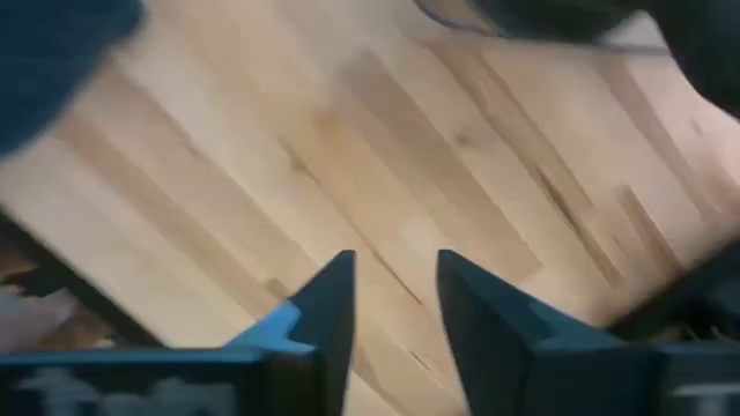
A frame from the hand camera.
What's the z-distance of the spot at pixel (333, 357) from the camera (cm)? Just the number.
7
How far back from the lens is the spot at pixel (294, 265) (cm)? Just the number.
29
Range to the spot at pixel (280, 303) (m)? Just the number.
0.30
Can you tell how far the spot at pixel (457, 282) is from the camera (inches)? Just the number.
3
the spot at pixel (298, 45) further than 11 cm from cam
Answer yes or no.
Yes
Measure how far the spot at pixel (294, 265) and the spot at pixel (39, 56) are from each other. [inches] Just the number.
8
